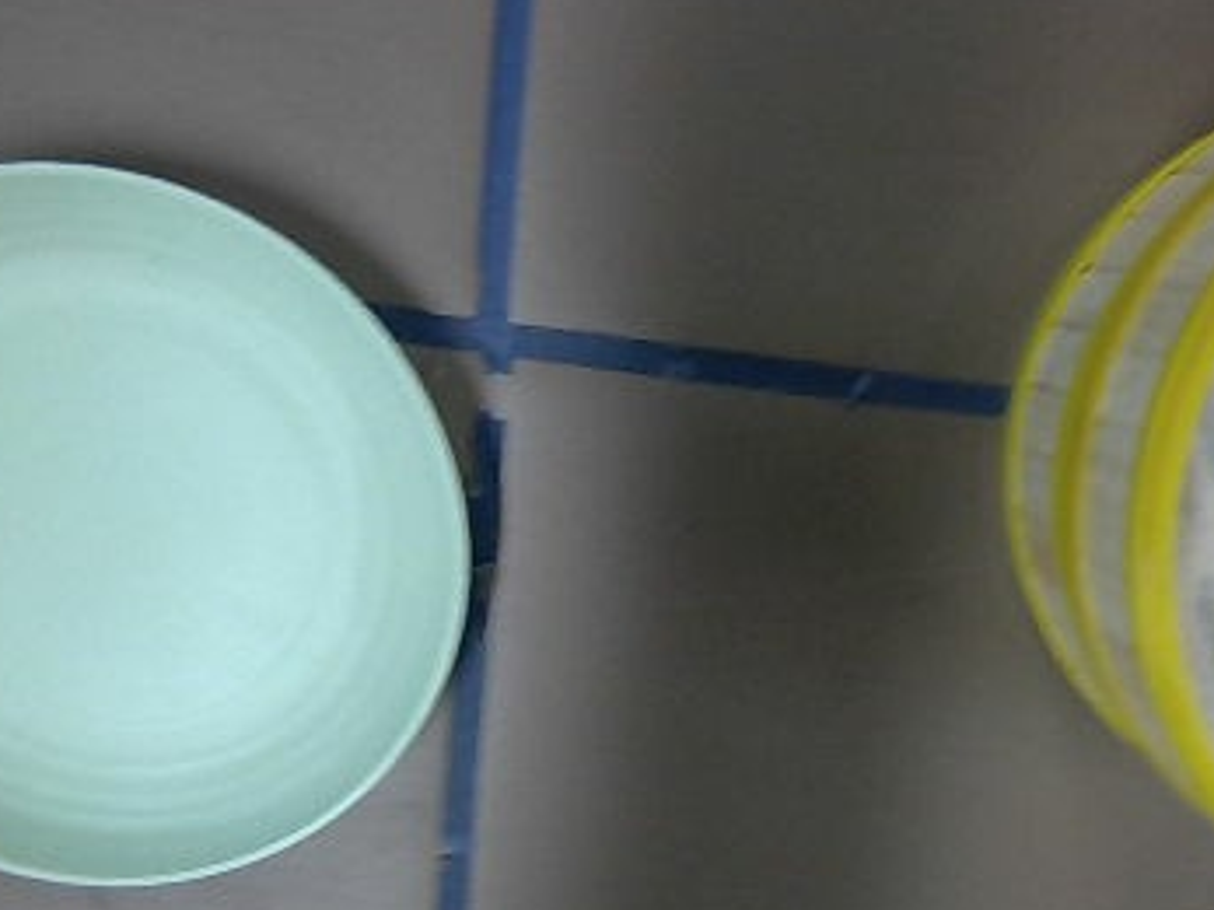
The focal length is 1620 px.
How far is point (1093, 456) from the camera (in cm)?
40.2
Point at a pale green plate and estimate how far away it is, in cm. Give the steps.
Position in the image: (82, 526)
Edge pixels: (80, 169), (80, 880)
Span in pixels = 880 − 169 = 711 px
True span ≈ 19.7 cm
Depth = focal length × true span / span in pixels = 1620 × 19.7 / 711 = 44.9 cm
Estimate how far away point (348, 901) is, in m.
0.497
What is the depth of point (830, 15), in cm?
45.0
